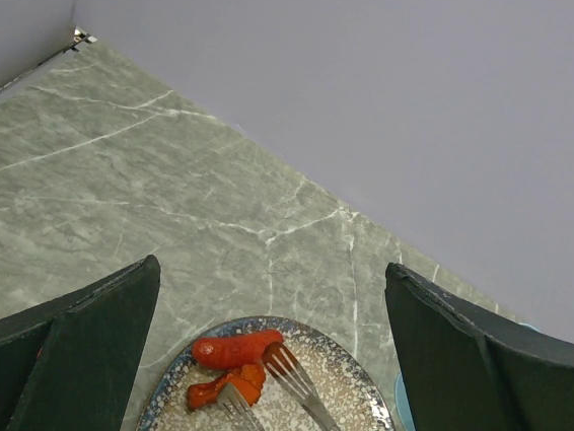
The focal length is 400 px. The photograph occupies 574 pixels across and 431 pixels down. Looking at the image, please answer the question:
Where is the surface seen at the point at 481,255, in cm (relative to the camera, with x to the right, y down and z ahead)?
(32.2, 6.6, 65.4)

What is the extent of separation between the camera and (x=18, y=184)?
0.366m

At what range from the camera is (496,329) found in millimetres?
85

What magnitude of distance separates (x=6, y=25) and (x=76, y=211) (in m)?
0.217

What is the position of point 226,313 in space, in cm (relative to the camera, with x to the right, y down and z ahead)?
(-6.3, 10.2, 40.9)

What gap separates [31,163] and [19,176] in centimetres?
2.0

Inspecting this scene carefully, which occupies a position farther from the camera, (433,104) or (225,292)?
(433,104)

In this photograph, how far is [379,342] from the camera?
1.656 ft

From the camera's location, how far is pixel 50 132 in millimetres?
414

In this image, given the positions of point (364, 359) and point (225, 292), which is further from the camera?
point (364, 359)

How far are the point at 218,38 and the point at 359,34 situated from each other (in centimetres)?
17.8

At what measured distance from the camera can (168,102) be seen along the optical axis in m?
0.538

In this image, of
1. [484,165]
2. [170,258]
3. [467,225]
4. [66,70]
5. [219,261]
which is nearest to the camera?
[170,258]

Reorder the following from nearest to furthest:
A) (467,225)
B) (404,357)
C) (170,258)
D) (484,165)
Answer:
(404,357) → (170,258) → (484,165) → (467,225)

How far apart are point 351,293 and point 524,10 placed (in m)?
0.378

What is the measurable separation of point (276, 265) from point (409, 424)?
0.795ft

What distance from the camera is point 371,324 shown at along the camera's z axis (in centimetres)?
51.4

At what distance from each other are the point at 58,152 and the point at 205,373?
0.881 feet

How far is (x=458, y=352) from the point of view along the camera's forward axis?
86 millimetres

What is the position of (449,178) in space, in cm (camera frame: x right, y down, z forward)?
(23.6, -5.3, 57.5)

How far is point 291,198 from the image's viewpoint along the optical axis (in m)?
0.567

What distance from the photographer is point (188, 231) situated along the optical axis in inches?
17.31

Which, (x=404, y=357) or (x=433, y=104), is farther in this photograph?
(x=433, y=104)
